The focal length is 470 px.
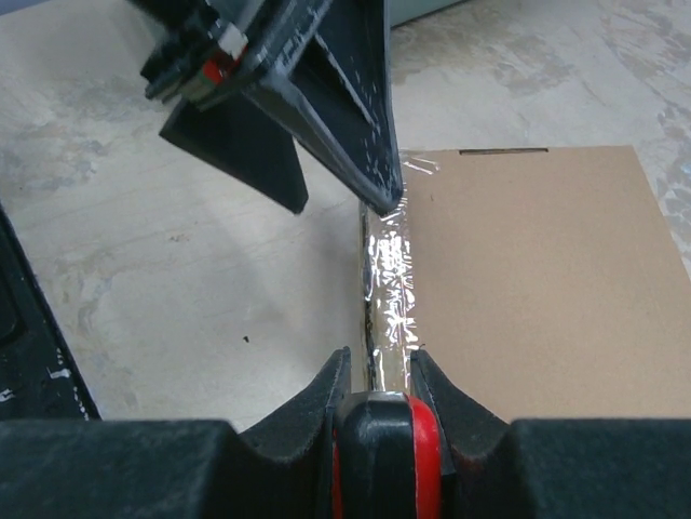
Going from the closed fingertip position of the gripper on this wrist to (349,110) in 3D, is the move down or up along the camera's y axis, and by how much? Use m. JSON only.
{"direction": "up", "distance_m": 0.085}

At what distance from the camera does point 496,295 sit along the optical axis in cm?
25.2

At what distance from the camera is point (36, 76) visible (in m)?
0.448

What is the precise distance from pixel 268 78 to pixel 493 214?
178 millimetres

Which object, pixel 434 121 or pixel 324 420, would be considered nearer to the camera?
pixel 324 420

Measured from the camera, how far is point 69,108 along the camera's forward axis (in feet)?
1.397

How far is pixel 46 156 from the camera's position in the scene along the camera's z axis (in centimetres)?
39.8

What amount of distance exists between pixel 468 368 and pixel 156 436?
0.215 metres

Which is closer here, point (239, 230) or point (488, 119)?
point (239, 230)

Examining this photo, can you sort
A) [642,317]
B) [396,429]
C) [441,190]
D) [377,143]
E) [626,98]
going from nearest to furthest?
[396,429]
[377,143]
[642,317]
[441,190]
[626,98]

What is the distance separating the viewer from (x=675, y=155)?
14.77 inches

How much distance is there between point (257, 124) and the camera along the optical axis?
24.8cm

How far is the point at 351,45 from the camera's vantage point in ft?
0.582

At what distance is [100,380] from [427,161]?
246 millimetres

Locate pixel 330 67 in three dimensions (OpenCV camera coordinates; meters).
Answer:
(-0.005, -0.068, 0.168)

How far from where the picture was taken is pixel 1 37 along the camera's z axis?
479mm

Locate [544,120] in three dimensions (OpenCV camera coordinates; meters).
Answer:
(0.176, -0.123, 0.400)

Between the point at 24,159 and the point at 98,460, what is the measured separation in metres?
0.444

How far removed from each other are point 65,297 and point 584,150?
36.4 centimetres

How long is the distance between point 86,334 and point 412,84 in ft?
1.079

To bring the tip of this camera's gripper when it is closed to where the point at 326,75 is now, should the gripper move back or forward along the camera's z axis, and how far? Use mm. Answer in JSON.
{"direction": "forward", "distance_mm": 24}

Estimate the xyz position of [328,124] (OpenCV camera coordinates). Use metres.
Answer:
(-0.006, -0.049, 0.175)

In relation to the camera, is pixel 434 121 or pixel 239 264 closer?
pixel 239 264

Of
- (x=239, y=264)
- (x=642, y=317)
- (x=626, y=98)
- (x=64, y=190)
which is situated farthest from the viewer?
(x=626, y=98)

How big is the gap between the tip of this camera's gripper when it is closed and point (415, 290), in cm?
11.0

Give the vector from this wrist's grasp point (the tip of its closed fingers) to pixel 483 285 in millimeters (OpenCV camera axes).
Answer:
(65, -13, 108)

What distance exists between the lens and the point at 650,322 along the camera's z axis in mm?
241
